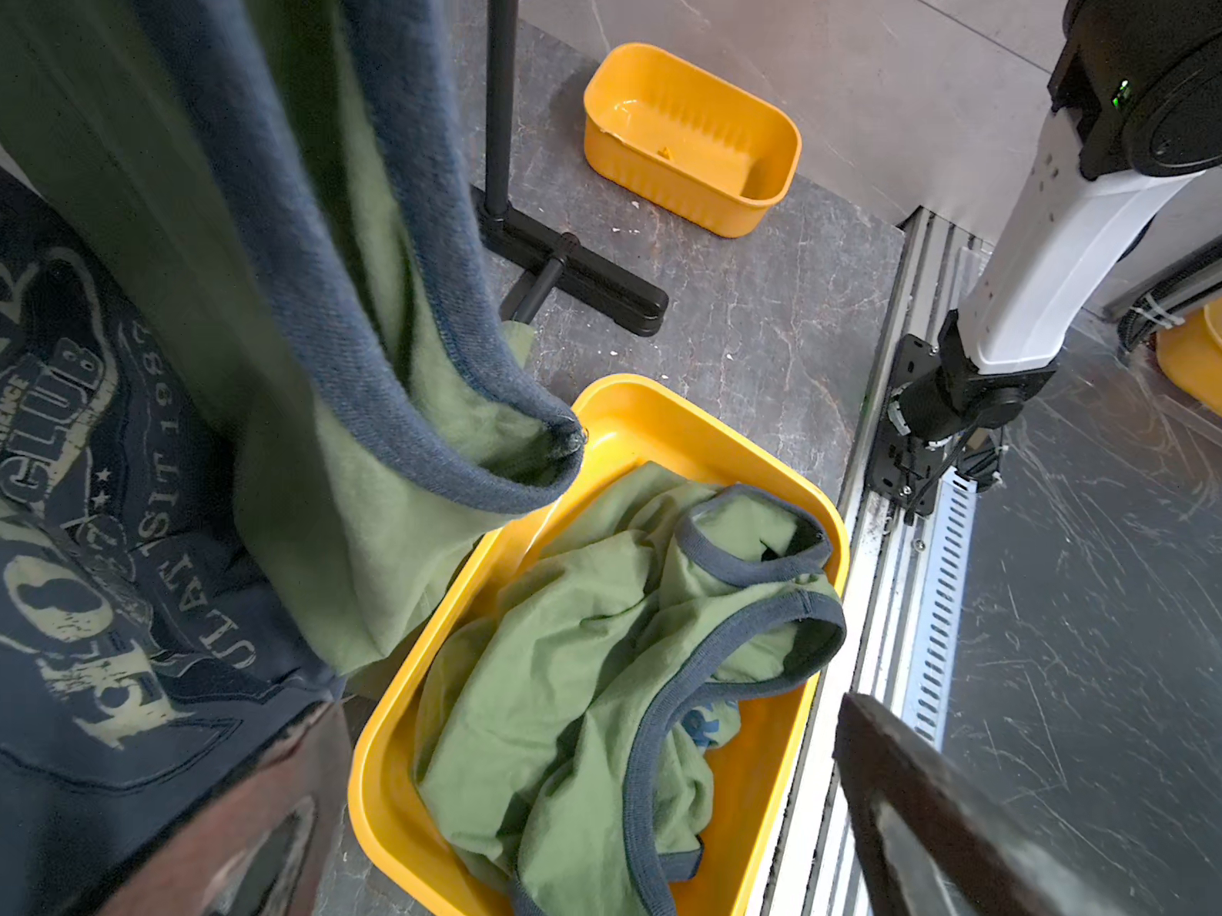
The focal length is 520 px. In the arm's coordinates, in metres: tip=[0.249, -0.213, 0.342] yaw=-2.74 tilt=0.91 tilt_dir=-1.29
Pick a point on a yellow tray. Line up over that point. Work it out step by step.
Yellow tray: pixel (640, 420)
Going straight down, the gripper lands at: (526, 708)
Gap right in the image ≈ 0.091 m
Gap up in the image ≈ 0.216 m
Image right, in the arm's axes = (cos(yaw), sin(yaw)) = (cos(-2.74), sin(-2.74)) = (-0.920, -0.391)
Image up, in the arm's axes = (-sin(yaw), cos(yaw)) = (0.391, -0.920)
Move = gap right × image right + gap up × image up = 0.091 × (-0.920, -0.391) + 0.216 × (0.391, -0.920) = (0.001, -0.234) m
Goal = tip + move = (0.249, -0.213) + (0.001, -0.234) = (0.250, -0.447) m
Length of the move = √(0.001² + (-0.234)²) = 0.234 m
Lined up before moving (within 0.02 m)? 0.234 ≥ 0.02, so no
